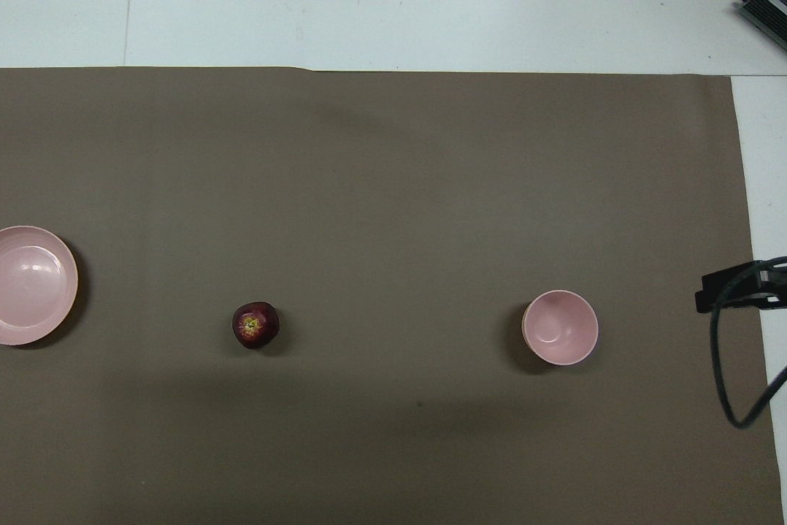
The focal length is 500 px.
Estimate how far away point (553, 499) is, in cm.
82.7
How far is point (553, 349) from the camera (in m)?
0.85
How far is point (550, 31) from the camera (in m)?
0.95
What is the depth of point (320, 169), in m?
0.91
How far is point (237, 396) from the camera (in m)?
0.85
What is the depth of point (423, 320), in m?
0.87
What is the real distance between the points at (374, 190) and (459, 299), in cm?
24.4
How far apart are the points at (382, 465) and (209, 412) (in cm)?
30.3
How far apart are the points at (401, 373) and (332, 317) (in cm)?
15.1
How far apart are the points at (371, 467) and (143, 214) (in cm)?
59.0
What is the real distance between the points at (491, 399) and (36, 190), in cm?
87.7
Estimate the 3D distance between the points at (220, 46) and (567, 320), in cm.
80.0
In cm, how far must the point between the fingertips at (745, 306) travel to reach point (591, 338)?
33.0
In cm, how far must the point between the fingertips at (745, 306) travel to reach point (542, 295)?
35.5
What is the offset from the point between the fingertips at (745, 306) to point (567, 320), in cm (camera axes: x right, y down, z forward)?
-1.4, 5.6, 35.5
